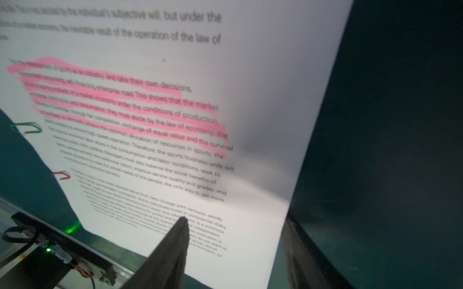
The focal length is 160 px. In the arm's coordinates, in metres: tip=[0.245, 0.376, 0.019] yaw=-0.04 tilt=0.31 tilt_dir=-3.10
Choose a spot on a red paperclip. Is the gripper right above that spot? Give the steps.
Red paperclip: at (61, 175)
Spot straight below the gripper: (237, 214)
Offset right in the picture ≈ -0.170 m
Offset up in the picture ≈ -0.015 m, after correcting for the viewing angle (in raw pixels, the point is above the landing spot)
Picture right, in the arm's axes = (cos(yaw), sin(yaw)) = (cos(-0.04), sin(-0.04)) = (0.999, -0.040)
Picture up, in the arm's axes = (-sin(yaw), cos(yaw)) = (0.040, 0.999)
Move = offset right · picture right + offset up · picture up = -0.170 · (0.999, -0.040) + (-0.015) · (0.040, 0.999) = (-0.170, -0.008) m
New position = tip + move = (0.245, 0.376) + (-0.170, -0.008) = (0.075, 0.368) m
Length of the move = √((-0.170)² + (-0.008)²) = 0.170 m
Lined up (within 0.02 m)? 0.170 ≥ 0.02, so no
